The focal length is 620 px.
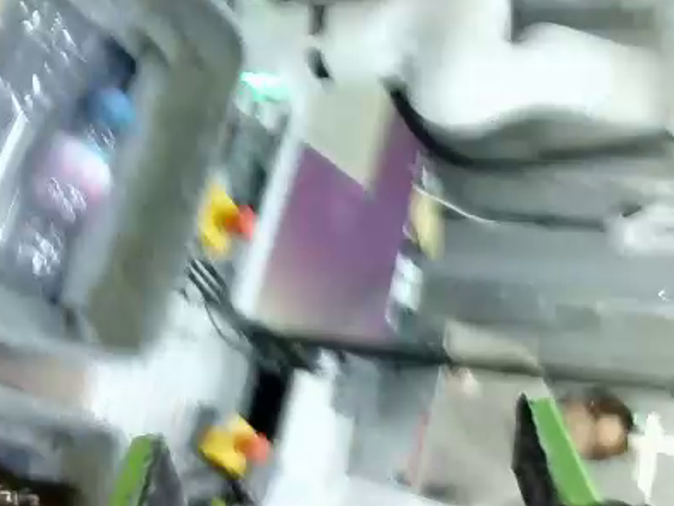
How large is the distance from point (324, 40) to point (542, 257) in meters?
2.740

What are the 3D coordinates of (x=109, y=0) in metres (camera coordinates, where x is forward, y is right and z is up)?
(0.441, -0.177, 0.199)

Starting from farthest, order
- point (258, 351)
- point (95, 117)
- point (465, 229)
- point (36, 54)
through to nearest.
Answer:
point (465, 229)
point (258, 351)
point (95, 117)
point (36, 54)

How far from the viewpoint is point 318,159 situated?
1.074 meters

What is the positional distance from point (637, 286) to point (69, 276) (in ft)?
10.413

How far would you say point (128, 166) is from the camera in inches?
19.35

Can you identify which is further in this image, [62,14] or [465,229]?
[465,229]

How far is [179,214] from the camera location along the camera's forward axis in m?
0.478

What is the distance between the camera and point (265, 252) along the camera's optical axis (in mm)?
971

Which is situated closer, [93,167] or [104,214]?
[93,167]

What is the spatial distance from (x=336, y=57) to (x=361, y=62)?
36mm

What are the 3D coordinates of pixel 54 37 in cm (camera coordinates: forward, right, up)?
(41.6, -21.0, 16.3)

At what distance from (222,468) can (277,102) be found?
0.570 meters

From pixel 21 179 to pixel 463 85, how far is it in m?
0.531

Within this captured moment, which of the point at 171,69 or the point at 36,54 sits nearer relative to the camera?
the point at 36,54

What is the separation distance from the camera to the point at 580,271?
319.7 cm

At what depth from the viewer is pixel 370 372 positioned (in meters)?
1.385

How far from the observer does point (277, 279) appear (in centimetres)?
99.7

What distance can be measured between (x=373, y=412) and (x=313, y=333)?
0.450 meters

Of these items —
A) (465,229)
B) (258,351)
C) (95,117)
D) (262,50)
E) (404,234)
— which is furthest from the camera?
(465,229)

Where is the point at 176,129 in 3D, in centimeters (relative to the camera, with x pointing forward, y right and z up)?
(50.6, -13.4, 10.4)

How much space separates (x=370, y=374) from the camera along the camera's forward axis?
138.5 cm

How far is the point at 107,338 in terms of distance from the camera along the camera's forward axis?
0.448 metres
